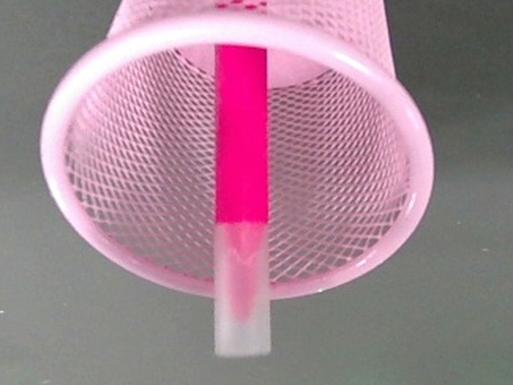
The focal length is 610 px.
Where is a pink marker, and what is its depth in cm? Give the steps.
Position in the image: (242, 73)
Endpoints: (217, 201), (267, 201)
Apparent size = 267 - 217 = 50 px
True size ~ 1.3 cm
Depth = focal length * true size / apparent size = 610 * 1.3 / 50 = 15.9 cm
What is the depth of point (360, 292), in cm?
33.9
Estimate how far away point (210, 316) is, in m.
0.360
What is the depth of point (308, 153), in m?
0.202
